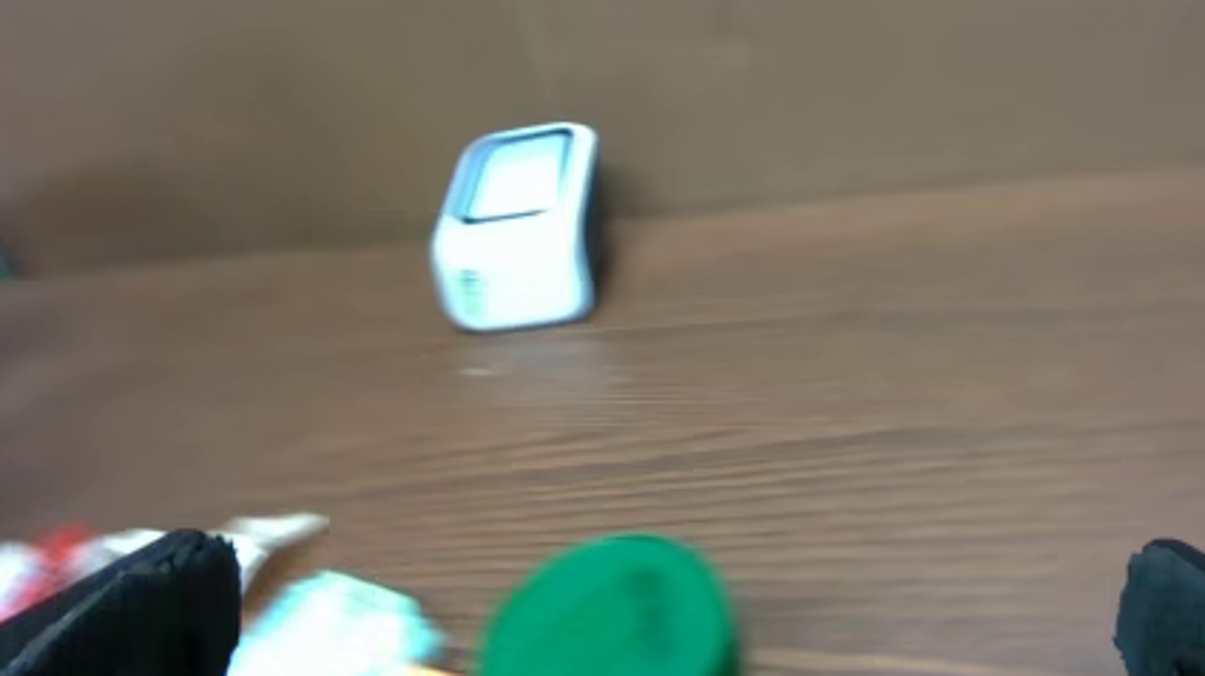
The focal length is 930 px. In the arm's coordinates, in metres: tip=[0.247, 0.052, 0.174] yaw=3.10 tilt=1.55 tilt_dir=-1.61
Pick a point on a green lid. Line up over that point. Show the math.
Green lid: pixel (615, 663)
Going straight down, the gripper lands: below the picture
Error right in the picture ≈ -0.039 m
Error up in the picture ≈ 0.085 m
Picture right, in the arm's axes = (cos(yaw), sin(yaw)) = (cos(3.10), sin(3.10)) = (-0.999, 0.042)
Picture up, in the arm's axes = (-sin(yaw), cos(yaw)) = (-0.042, -0.999)
Move = error right × picture right + error up × picture up = -0.039 × (-0.999, 0.042) + 0.085 × (-0.042, -0.999) = (0.035, -0.087) m
Goal = tip + move = (0.247, 0.052) + (0.035, -0.087) = (0.282, -0.035) m
Length of the move = √(0.035² + (-0.087)²) = 0.094 m
Lined up before moving (within 0.02 m)? 0.094 ≥ 0.02, so no
